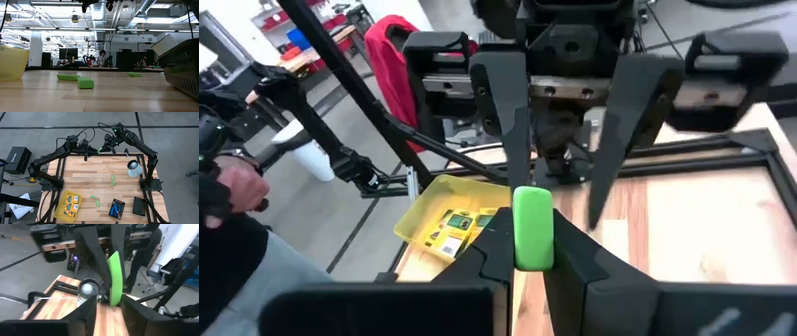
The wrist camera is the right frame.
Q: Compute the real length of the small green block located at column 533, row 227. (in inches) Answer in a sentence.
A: The estimated length of the small green block located at column 533, row 227 is 0.9 inches.
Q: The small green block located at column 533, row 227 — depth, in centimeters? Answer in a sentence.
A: From the lens, the small green block located at column 533, row 227 is about 8.0 centimeters away.
